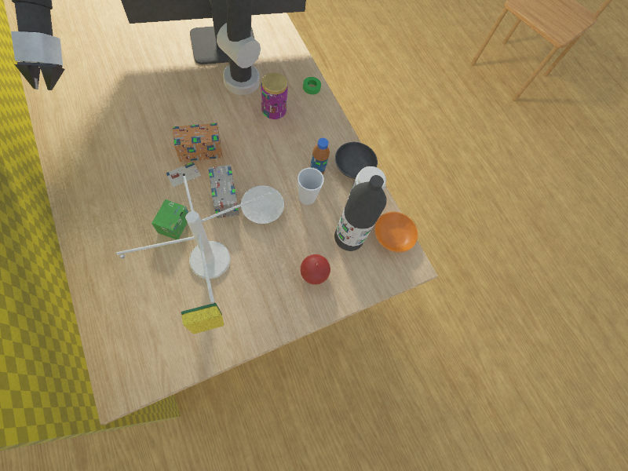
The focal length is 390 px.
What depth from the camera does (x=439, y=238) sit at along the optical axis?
212.5cm

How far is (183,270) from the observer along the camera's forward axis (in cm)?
102.6

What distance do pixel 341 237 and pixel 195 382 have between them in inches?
20.30

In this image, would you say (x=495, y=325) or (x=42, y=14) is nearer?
(x=42, y=14)

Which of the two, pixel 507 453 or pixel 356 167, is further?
pixel 507 453

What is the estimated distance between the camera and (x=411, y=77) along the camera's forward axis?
8.475ft

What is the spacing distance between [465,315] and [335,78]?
5.402ft

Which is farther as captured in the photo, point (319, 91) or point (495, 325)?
point (495, 325)

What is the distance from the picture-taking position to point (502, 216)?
7.306 feet

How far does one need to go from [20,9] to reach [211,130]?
47.4 cm

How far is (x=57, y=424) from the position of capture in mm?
698

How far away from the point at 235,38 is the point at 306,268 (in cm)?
69.3

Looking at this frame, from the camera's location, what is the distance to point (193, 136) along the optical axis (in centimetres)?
109.8

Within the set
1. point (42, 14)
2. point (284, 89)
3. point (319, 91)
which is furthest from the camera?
point (319, 91)

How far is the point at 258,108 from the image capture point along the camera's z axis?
1.26 meters

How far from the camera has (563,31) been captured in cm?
222.2

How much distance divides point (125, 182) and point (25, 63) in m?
0.36

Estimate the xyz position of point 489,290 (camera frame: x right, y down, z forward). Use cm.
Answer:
(92.6, 29.2, 203.4)

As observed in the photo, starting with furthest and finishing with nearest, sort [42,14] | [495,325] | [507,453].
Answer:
1. [495,325]
2. [507,453]
3. [42,14]

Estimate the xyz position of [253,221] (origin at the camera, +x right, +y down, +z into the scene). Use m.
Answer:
(-0.169, -0.038, 1.073)

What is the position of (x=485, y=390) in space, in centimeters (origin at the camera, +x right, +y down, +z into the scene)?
(81.4, 73.6, 183.0)

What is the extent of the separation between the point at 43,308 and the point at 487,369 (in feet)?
6.02

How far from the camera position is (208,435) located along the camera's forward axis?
1.63 meters
